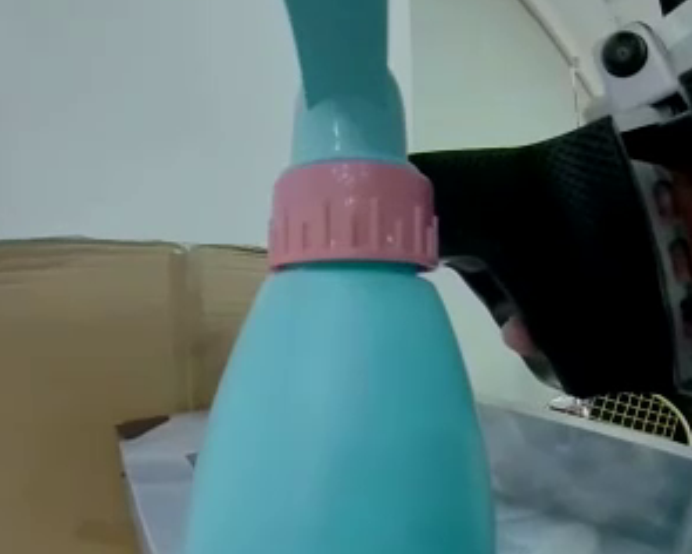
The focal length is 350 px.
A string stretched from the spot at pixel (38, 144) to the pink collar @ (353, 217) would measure 47.0 cm.
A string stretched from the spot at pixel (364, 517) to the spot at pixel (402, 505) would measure 0.8 cm.
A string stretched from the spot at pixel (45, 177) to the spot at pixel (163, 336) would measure 24.0 cm.
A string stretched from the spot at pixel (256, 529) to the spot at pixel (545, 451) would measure 48.9 cm.
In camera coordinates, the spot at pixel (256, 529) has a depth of 5.4 cm.
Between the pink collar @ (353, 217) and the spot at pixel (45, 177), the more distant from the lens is the spot at pixel (45, 177).
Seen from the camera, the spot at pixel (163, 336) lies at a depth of 40.9 cm.
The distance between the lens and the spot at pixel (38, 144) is 34.6 cm.
